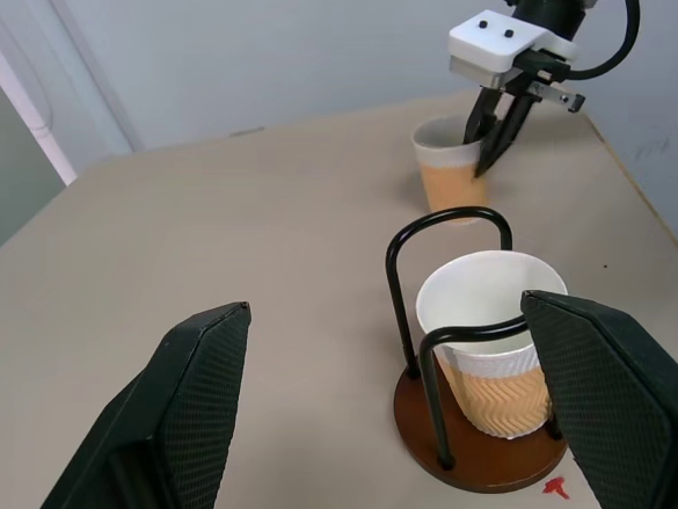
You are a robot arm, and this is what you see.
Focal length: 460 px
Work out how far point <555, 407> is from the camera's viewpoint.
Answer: 94 mm
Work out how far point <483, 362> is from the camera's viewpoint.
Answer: 205 mm
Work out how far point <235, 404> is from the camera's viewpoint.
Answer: 90 mm
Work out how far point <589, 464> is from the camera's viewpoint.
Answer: 79 mm
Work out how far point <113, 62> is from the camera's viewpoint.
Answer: 811 mm
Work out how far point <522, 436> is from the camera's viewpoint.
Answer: 258 mm
